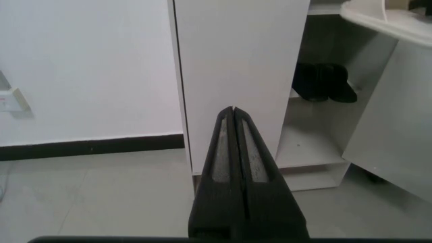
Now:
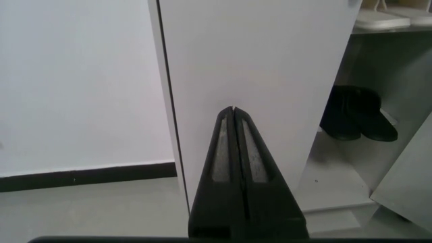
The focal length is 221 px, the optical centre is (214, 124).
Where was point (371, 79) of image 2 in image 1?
[342, 59]
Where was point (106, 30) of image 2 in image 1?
[127, 15]
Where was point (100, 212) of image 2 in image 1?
[115, 175]
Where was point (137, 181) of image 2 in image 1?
[145, 151]
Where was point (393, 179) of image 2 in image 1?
[357, 136]
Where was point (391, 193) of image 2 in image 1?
[356, 149]
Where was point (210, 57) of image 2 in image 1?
[211, 26]
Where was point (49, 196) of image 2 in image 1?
[70, 162]
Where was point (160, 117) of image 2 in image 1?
[168, 91]
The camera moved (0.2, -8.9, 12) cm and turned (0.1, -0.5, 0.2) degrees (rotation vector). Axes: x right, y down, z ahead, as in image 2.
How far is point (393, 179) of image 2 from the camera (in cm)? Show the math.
In image 1: (357, 136)
Lens distortion: small
With the camera's turn undone = (357, 136) rotated by (-0.1, 0.5, -0.2) degrees = (360, 136)
Disparity in y = 136 - 179 = -43 px
Pixels from centre = 136 - 124 = 12 px
Depth = (focal length * move down - pixels from centre * move ahead) / disparity = (221 * (-8.9) - 12 * 12) / (-43) = (-1966.9 - 144) / (-43) = -2110.9 / (-43) = 49.1 cm
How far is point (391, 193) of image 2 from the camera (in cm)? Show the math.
In image 1: (356, 149)
Lens distortion: small
With the camera's turn undone = (356, 149) rotated by (-0.1, 0.5, -0.2) degrees = (359, 149)
Disparity in y = 149 - 193 = -44 px
Pixels from centre = 149 - 124 = 25 px
Depth = (focal length * move down - pixels from centre * move ahead) / disparity = (221 * (-8.9) - 25 * 12) / (-44) = (-1966.9 - 300) / (-44) = -2266.9 / (-44) = 51.5 cm
